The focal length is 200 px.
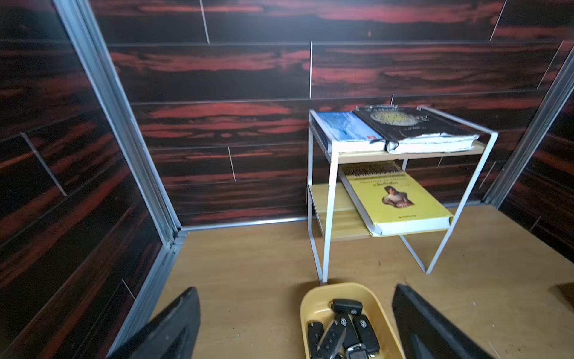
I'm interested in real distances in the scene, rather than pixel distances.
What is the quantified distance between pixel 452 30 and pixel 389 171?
1.110ft

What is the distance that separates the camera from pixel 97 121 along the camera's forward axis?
434 millimetres

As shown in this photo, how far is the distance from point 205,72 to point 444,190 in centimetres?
86.9

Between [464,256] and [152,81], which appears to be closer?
[152,81]

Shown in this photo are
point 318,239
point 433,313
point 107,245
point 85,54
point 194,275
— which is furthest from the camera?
point 318,239

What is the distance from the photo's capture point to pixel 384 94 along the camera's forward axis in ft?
1.741

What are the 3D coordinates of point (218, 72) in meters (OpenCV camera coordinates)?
(-0.174, -0.236, 0.462)

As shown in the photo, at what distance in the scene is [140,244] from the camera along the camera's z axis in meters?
0.558

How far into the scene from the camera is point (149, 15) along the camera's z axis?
15.75 inches

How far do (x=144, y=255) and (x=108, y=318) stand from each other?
151 millimetres

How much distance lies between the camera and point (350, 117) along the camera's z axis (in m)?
0.443

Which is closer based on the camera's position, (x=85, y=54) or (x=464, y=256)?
(x=85, y=54)

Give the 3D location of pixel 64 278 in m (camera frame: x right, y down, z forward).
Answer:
(-0.418, 0.165, 0.365)

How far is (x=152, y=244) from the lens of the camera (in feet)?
1.970

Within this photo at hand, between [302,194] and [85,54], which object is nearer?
[85,54]

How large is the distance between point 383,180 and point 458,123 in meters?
0.185

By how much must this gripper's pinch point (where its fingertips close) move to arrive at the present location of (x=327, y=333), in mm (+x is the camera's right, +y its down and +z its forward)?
(65, 230, 302)

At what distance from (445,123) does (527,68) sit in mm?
439

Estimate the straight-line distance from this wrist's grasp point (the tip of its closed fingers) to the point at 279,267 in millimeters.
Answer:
486

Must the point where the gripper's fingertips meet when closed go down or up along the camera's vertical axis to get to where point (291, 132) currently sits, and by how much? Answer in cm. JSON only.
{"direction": "up", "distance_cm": 17.7}

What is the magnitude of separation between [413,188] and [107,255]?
724 mm

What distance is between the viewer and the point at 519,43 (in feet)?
1.688

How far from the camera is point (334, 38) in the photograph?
452mm

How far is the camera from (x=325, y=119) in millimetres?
432

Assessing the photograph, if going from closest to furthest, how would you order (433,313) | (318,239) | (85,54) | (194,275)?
(433,313) < (85,54) < (194,275) < (318,239)

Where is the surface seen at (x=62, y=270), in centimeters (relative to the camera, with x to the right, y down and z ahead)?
(-41.9, 14.9, 36.1)

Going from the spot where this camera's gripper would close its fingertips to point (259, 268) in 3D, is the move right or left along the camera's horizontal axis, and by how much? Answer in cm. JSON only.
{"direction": "left", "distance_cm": 9.4}
